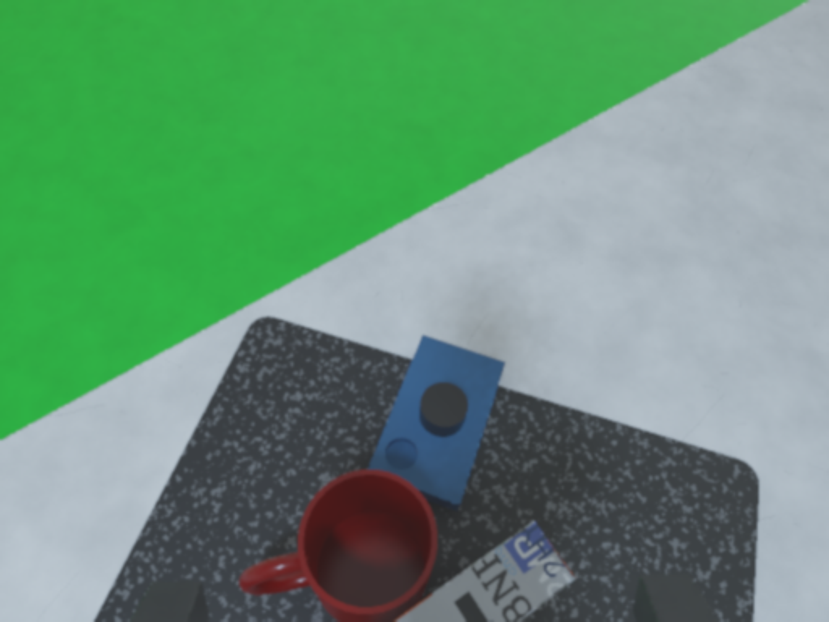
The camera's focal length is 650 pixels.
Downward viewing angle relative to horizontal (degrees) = 59
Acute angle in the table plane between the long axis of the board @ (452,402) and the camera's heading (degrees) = 16
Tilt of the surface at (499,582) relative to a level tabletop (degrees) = 0
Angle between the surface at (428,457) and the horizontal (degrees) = 0
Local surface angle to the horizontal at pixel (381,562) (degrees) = 0
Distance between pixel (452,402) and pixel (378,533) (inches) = 4
